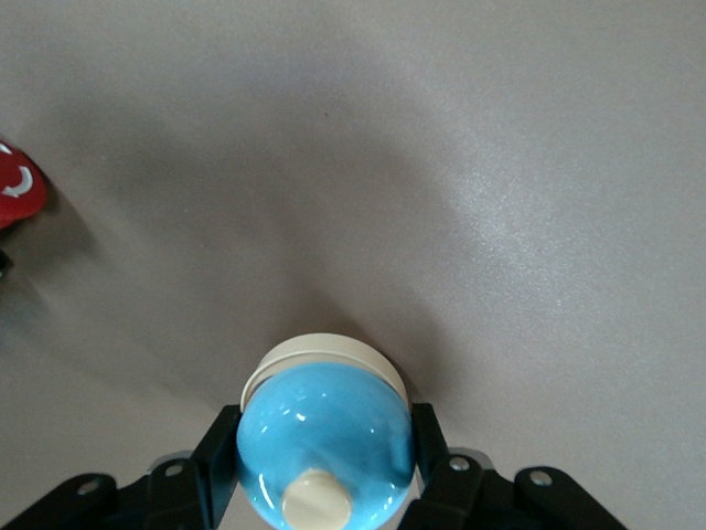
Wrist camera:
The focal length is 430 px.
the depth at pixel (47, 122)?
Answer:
14.7 centimeters
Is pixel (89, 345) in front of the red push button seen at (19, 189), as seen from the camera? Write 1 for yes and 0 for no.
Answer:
0
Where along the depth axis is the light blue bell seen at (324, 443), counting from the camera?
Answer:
11.9 centimeters
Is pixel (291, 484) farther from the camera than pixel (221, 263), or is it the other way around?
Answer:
pixel (221, 263)
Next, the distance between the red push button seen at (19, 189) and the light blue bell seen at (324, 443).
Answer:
12.7 centimeters
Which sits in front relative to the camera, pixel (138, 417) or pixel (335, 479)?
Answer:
pixel (335, 479)
